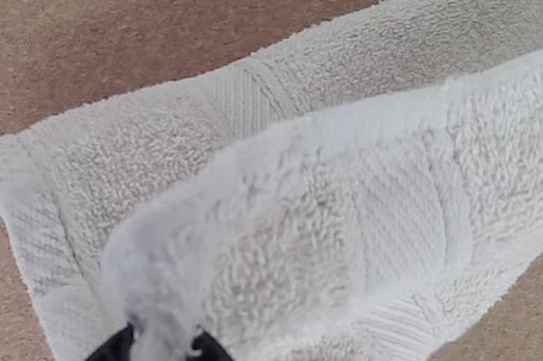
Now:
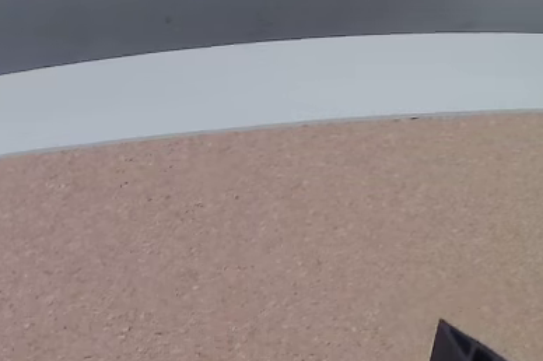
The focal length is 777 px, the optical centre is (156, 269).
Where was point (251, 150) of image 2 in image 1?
out of view
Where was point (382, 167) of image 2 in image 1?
out of view
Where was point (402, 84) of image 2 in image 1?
out of view
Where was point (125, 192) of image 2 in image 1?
out of view
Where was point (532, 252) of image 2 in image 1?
out of view
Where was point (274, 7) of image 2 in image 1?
out of view
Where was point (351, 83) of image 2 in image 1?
out of view
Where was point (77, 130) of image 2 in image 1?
out of view
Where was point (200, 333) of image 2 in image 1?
out of view
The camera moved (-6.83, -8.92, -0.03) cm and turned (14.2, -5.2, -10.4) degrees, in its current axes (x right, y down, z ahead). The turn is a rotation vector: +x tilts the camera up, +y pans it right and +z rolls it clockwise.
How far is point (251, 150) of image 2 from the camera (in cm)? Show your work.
In image 1: out of view, so can't triangulate
Depth ≈ 31.7 cm
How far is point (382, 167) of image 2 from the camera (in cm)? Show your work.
In image 1: out of view, so can't triangulate
Depth ≈ 31.2 cm
